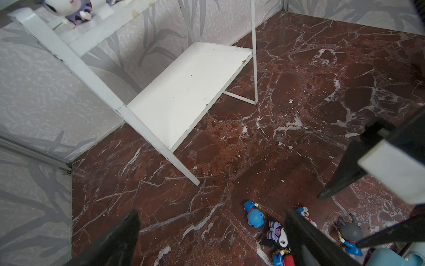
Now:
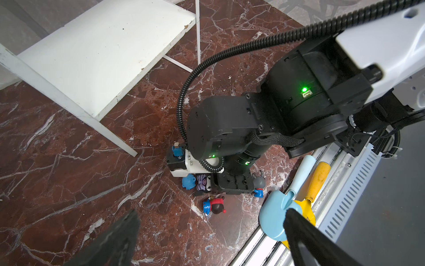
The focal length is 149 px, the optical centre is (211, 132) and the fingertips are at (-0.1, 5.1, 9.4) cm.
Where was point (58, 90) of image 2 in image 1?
[148, 129]
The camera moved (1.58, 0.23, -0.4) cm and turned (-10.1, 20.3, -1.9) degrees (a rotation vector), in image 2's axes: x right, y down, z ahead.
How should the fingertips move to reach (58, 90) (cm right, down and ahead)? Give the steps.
In image 1: (148, 129)
Lens distortion: small
With the camera's turn undone = (148, 129) rotated by (10.1, -20.3, 1.9) degrees = (69, 94)
Disparity in x = 69 - 58 = 11 px
Pixels from centre = 69 - 211 = -142 px
Depth = (focal length * move right - pixels from centre * move ahead) / disparity = (149 * 1.58 - (-142) * (-0.4)) / 11 = (235.42 - 56.8) / 11 = 178.62 / 11 = 16.2 cm
Right of the camera: about -16.7 cm
Down from the camera: about -4.2 cm
Offset = (right, down, depth) - fingertips = (-16.7, -4.2, 16.2) - (-0.1, 5.1, 9.4) = (-16.6, -9.3, 6.8) cm
Would closing now pinch that exact spot? no
